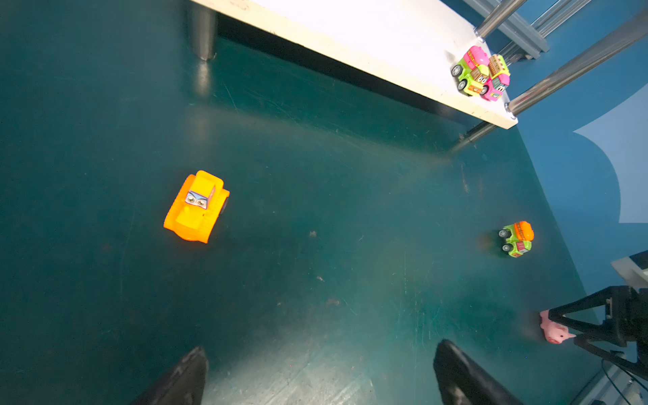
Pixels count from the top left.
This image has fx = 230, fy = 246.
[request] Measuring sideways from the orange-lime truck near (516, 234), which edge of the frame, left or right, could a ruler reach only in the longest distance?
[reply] Left
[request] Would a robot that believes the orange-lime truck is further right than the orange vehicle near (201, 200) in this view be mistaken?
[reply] No
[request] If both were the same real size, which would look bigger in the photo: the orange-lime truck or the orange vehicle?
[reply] The orange vehicle
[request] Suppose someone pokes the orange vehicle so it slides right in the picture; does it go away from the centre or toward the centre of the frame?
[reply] Toward the centre
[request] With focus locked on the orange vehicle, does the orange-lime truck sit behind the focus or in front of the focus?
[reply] Behind the focus
